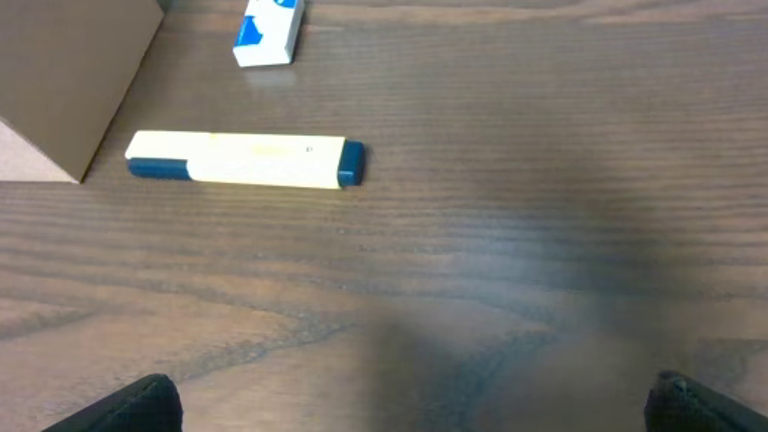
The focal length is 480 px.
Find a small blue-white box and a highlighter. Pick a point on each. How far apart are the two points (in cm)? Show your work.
Small blue-white box: pixel (269, 31), depth ≈ 26.9 cm
Highlighter: pixel (202, 157), depth ≈ 22.9 cm
Difference in the image plane ≈ 8.0 cm
Depth difference = 26.9 − 22.9 = 4.0 cm
Straight-line distance = √(difference in the image plane² + depth difference²) = √(8.0² + 4.0²) = 8.9 cm
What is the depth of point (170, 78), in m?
0.276
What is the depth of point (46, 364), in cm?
19.8
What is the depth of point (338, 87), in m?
0.260
